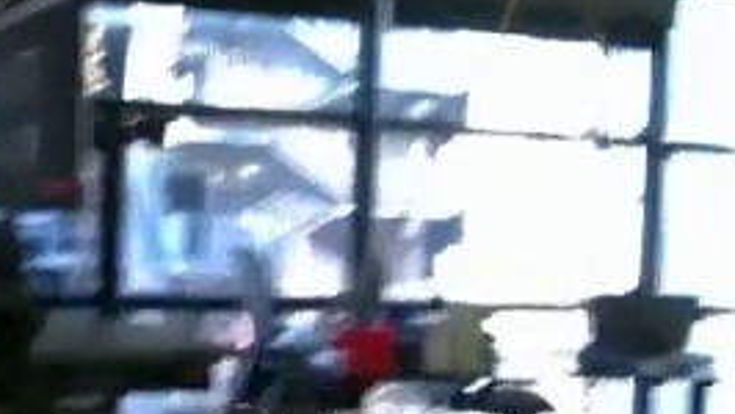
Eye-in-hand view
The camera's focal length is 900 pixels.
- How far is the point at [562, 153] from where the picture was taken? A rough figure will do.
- Its depth is about 418 cm.
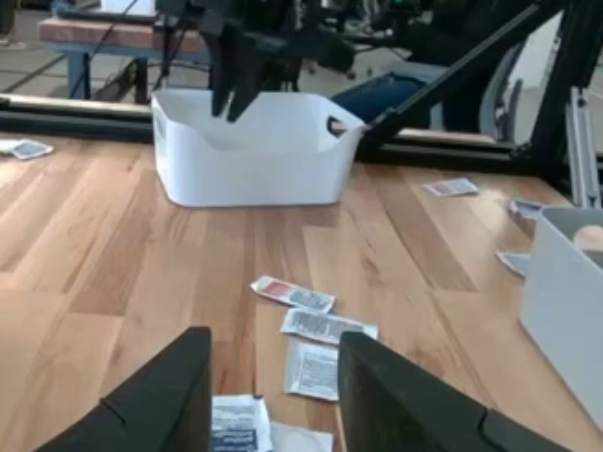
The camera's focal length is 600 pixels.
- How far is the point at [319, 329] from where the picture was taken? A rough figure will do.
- Its depth is about 41 cm.
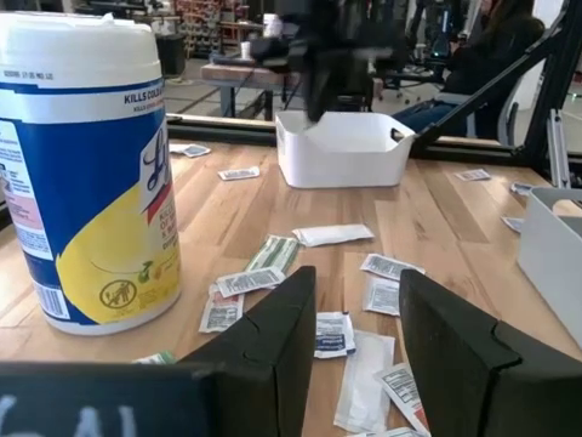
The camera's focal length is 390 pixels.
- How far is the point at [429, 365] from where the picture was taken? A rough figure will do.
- Its depth is about 8 cm.
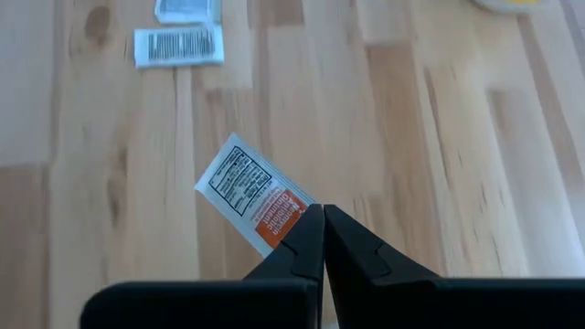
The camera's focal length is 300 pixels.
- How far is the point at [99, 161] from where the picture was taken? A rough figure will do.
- Its depth is about 20 cm.
